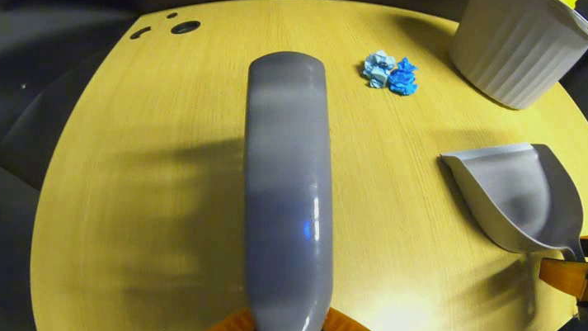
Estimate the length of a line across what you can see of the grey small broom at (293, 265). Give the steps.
True size ~ 3.4 cm
Endpoints: (246, 265), (332, 265)
Apparent size = 332 - 246 = 86 px
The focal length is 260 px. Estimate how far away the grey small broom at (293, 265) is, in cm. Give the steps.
Distance from the camera = focal length * true size / apparent size = 260 * 3.4 / 86 = 10.3 cm
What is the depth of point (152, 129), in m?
0.258
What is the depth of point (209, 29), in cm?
35.8
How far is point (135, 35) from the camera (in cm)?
36.6
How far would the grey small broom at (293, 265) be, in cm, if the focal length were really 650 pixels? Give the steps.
Distance from the camera = focal length * true size / apparent size = 650 * 3.4 / 86 = 25.7 cm
